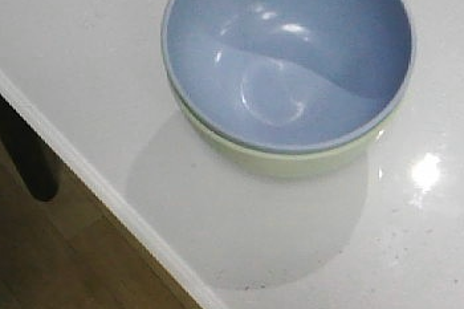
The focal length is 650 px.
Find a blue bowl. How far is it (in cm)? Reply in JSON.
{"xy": [289, 47], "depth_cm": 40.8}
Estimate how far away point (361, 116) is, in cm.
37.9
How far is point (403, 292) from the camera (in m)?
0.362
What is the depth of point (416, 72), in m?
0.434
